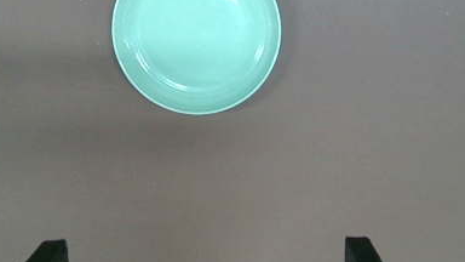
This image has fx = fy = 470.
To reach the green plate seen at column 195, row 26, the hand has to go left.
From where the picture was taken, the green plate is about 56.7 cm away.
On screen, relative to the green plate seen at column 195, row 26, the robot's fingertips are lower.
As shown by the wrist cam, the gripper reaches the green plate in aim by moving up.
